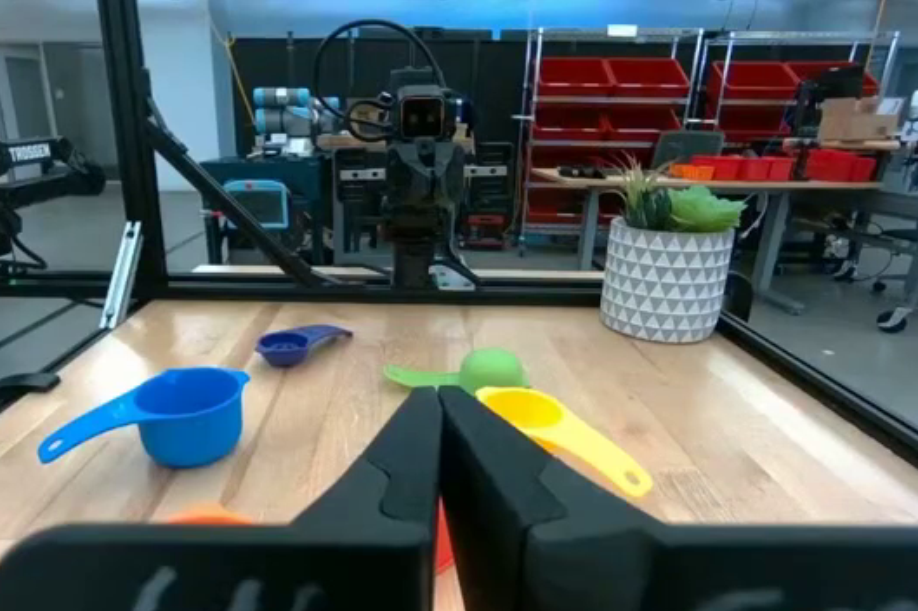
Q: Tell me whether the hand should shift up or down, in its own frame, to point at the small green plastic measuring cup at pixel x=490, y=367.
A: down
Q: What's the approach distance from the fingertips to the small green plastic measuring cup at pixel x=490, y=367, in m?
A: 0.360
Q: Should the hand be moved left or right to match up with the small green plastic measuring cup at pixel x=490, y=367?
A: right
